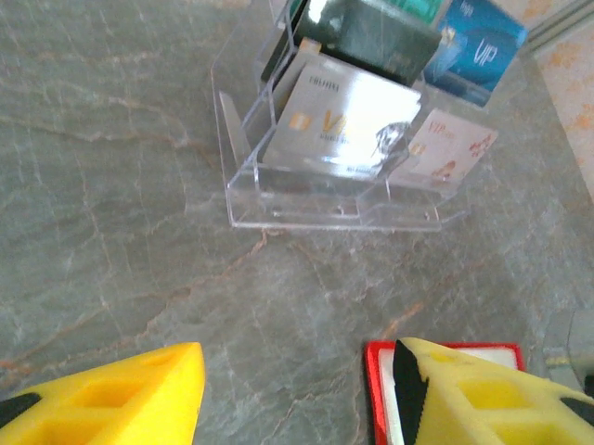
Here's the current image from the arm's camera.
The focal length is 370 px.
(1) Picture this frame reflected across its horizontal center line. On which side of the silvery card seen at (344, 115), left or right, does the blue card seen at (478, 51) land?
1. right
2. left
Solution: 1. right
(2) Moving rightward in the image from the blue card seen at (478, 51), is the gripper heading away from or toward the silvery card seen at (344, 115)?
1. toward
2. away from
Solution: 2. away from
